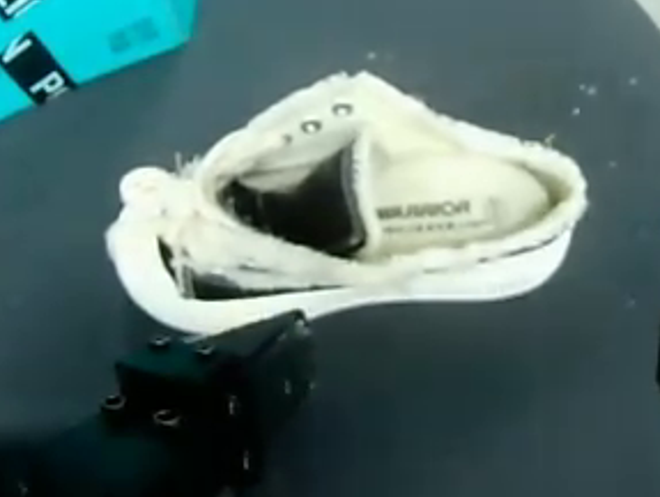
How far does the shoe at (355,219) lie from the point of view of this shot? I'd say 20.4 centimeters.
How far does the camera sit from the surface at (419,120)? It's 22.4 centimeters away.
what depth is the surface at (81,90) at The surface at (81,90) sits about 40.6 centimeters away.
